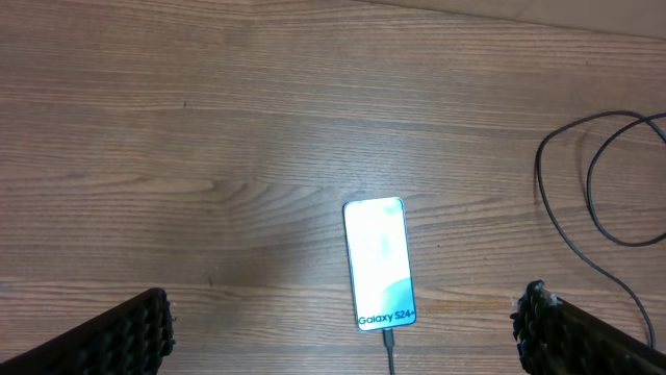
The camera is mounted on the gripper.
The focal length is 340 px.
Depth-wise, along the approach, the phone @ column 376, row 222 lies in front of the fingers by 28.9 cm.
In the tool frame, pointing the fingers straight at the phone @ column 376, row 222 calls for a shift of 5.2 cm to the right and 15.1 cm down.
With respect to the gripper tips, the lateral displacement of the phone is 5.2 cm to the right.
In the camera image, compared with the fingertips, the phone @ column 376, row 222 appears higher.
